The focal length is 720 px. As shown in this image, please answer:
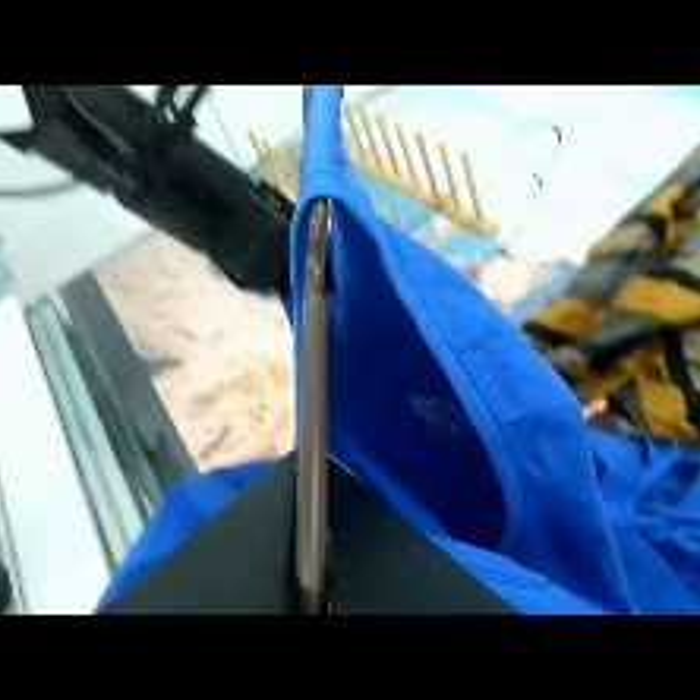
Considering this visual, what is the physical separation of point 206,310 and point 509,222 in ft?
1.23

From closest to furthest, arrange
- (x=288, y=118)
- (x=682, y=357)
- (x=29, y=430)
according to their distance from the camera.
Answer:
(x=682, y=357) < (x=29, y=430) < (x=288, y=118)

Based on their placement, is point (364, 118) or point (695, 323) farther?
point (364, 118)

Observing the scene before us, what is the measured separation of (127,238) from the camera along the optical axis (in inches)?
43.18

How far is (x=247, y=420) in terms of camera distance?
72.9 centimetres

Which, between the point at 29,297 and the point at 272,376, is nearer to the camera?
the point at 272,376

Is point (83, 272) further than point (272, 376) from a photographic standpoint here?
Yes

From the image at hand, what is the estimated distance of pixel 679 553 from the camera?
450 millimetres

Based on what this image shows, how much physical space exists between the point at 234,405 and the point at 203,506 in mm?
172

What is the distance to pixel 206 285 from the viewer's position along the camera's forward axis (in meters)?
0.94

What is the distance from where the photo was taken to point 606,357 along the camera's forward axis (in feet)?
2.04

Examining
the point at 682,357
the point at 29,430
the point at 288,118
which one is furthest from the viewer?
the point at 288,118

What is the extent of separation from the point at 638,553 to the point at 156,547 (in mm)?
365

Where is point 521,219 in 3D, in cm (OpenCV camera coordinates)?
(19.1, -14.5, 82.9)

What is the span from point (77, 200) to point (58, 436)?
1.278ft

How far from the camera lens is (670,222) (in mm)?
698

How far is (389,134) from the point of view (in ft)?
3.48

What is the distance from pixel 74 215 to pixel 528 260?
0.65 metres

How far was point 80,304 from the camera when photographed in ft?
3.29

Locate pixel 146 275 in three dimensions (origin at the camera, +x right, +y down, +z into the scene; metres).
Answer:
(-0.285, -0.104, 1.005)

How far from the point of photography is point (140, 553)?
58.4 centimetres

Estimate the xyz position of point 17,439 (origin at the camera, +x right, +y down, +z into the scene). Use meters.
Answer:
(-0.387, 0.104, 0.816)

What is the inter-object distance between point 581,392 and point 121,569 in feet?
1.35
